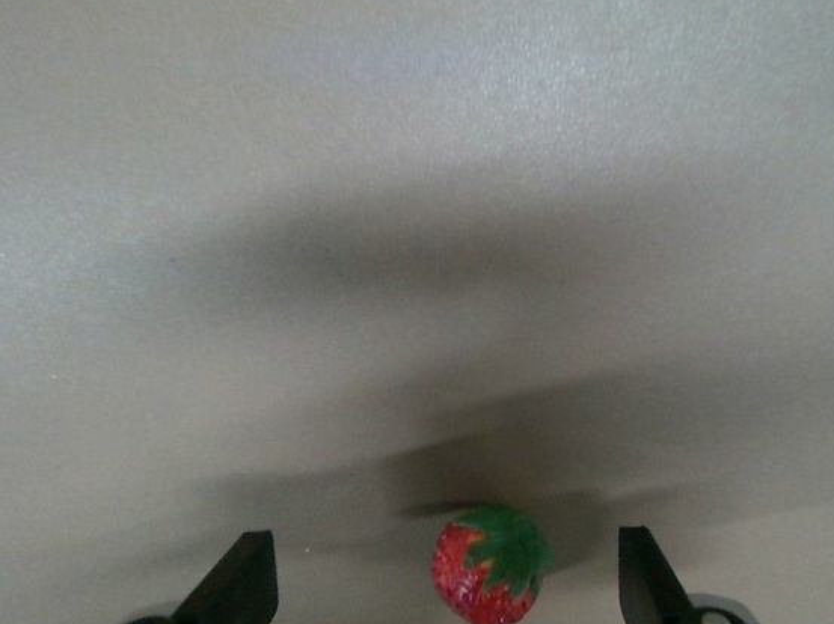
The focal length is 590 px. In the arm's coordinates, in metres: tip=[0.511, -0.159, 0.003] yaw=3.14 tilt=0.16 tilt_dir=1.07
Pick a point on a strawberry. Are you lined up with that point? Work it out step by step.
Strawberry: pixel (490, 559)
Spot straight below the gripper: (447, 537)
Error right in the picture ≈ 0.012 m
Error up in the picture ≈ -0.002 m
Picture right, in the arm's axes = (cos(yaw), sin(yaw)) = (cos(3.14), sin(3.14)) = (-1.000, 0.002)
Picture up, in the arm's axes = (-sin(yaw), cos(yaw)) = (-0.002, -1.000)
Move = error right × picture right + error up × picture up = 0.012 × (-1.000, 0.002) + (-0.002) × (-0.002, -1.000) = (-0.012, 0.002) m
Target = tip + move = (0.511, -0.159) + (-0.012, 0.002) = (0.499, -0.157) m
Distance to move = √((-0.012)² + 0.002²) = 0.012 m
Lined up (within 0.02 m)? 0.012 < 0.02, so yes
